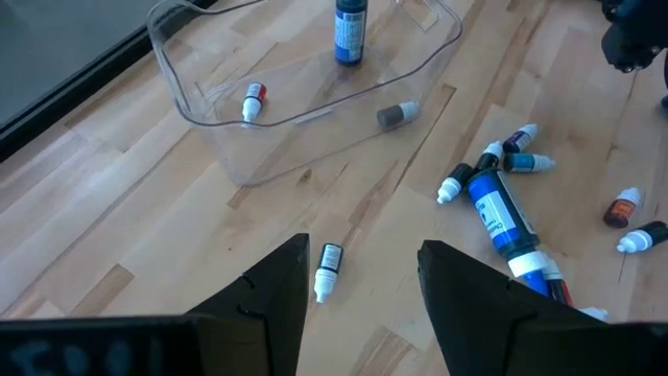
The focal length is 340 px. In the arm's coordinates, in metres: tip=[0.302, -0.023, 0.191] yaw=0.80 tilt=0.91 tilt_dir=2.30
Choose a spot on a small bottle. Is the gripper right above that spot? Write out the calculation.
Small bottle: pixel (620, 210)
Going straight down, the gripper lands at: (330, 340)
Error right in the picture ≈ 0.265 m
Error up in the picture ≈ 0.106 m
Picture right, in the arm's axes = (cos(yaw), sin(yaw)) = (cos(0.80), sin(0.80)) = (0.697, 0.717)
Picture up, in the arm's axes = (-sin(yaw), cos(yaw)) = (-0.717, 0.697)
Move = error right × picture right + error up × picture up = 0.265 × (0.697, 0.717) + 0.106 × (-0.717, 0.697) = (0.109, 0.264) m
Goal = tip + move = (0.302, -0.023) + (0.109, 0.264) = (0.411, 0.241) m
Distance to move = √(0.109² + 0.264²) = 0.286 m
Lined up (within 0.02 m)? 0.286 ≥ 0.02, so no
